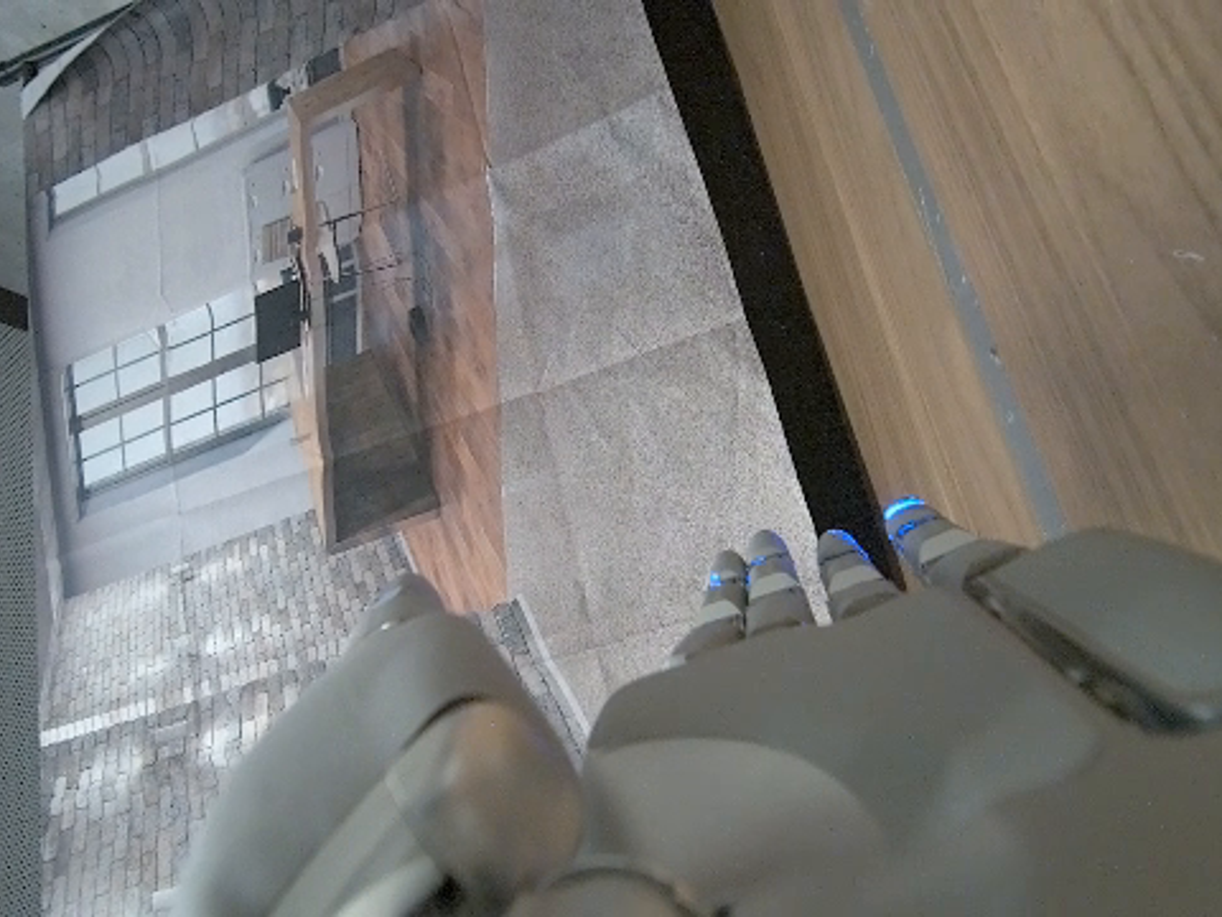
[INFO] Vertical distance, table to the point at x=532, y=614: 302mm
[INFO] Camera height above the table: 125mm
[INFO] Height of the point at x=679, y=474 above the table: 151mm
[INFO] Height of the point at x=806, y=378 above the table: 23mm
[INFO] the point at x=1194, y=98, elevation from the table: 0mm
